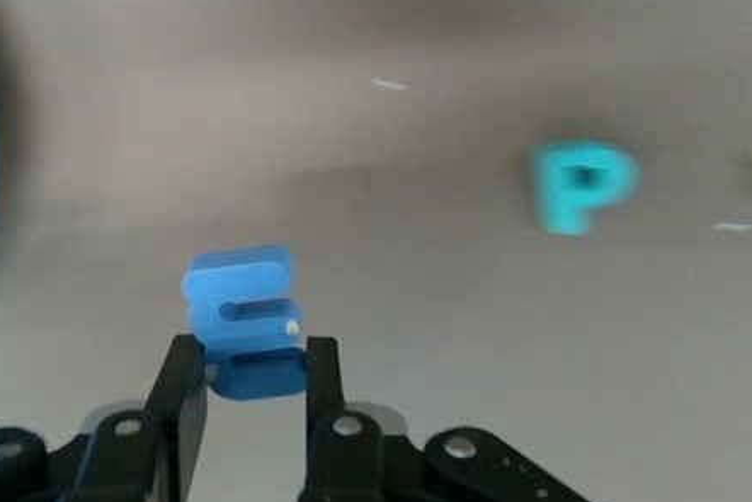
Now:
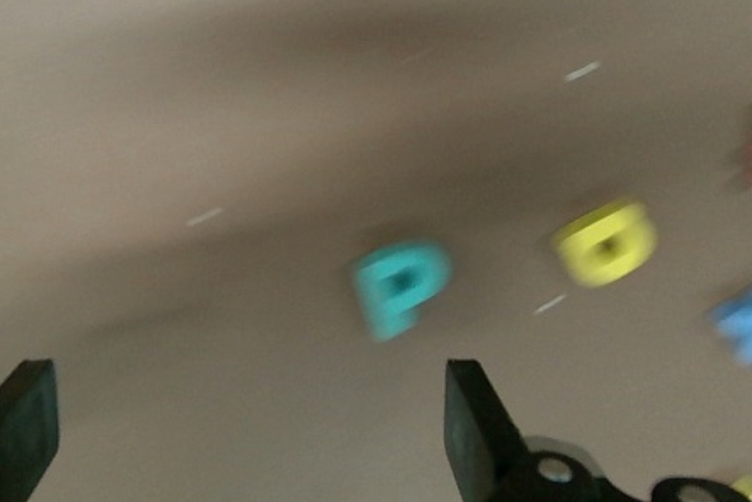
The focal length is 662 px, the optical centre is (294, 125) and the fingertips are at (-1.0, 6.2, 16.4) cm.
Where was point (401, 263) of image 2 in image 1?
[584, 158]
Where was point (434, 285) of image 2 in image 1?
[617, 184]
